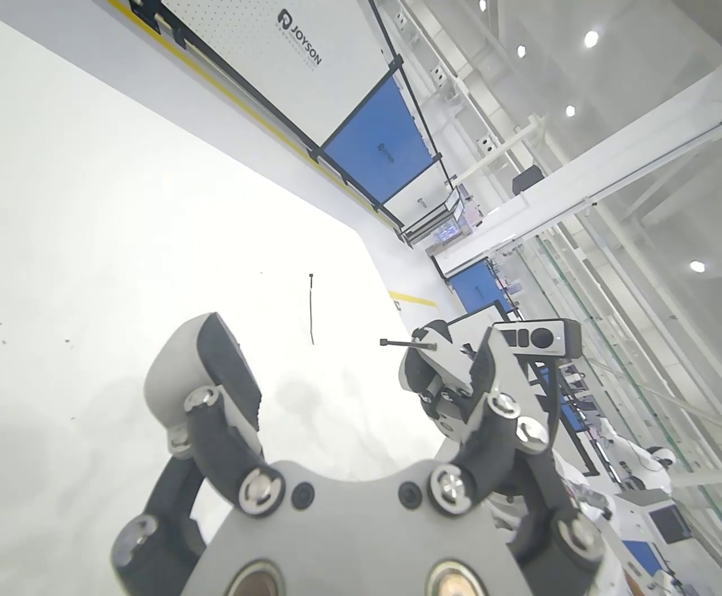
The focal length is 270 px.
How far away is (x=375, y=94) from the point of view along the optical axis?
1993 millimetres

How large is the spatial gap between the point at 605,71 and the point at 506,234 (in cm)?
202.7

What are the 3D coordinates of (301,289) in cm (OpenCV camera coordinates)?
(-9.0, -3.9, 39.6)

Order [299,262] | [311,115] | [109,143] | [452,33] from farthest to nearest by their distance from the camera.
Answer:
[452,33], [311,115], [299,262], [109,143]

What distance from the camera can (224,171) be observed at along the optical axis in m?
0.37

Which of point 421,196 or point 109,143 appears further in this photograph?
point 421,196

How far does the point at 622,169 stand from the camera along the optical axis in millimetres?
2738

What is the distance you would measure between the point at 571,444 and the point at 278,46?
264.5 cm

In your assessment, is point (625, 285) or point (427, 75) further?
point (427, 75)

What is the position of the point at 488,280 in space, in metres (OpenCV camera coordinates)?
(2.183, -0.588, 4.249)

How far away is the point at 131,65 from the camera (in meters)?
1.18

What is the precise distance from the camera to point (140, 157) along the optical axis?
0.27 meters

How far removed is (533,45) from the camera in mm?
3546

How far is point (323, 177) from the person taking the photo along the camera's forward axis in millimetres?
2378

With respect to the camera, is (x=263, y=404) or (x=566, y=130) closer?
(x=263, y=404)

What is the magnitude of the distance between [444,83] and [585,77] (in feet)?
7.61

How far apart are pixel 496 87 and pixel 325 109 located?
423.4 cm

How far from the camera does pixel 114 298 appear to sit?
196mm

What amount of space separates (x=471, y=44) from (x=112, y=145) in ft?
21.61

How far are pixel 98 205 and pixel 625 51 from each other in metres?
4.67

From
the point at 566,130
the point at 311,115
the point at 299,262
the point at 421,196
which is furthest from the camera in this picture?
the point at 566,130

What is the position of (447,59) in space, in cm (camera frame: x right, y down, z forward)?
(159.7, -465.0, 454.9)

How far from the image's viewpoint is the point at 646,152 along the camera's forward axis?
2.56 meters
